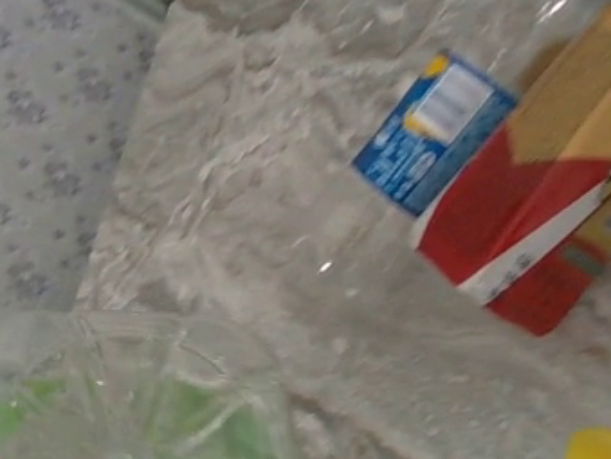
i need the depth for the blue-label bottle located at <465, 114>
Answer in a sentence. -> From the viewpoint of this photo, the blue-label bottle located at <465, 114> is 360 millimetres away.
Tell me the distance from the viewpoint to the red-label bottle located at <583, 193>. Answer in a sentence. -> Along the camera's viewing axis, the red-label bottle located at <583, 193> is 299 millimetres out.
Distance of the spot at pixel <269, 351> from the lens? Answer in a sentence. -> The distance from the camera to the spot at pixel <269, 351> is 472 millimetres.
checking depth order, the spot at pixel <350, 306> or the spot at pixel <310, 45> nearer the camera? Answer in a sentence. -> Checking the spot at pixel <350, 306> against the spot at pixel <310, 45>, the one with less depth is the spot at pixel <350, 306>.
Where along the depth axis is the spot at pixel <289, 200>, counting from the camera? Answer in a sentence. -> The spot at pixel <289, 200> lies at roughly 511 millimetres from the camera.
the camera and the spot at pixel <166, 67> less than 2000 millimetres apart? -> Yes.
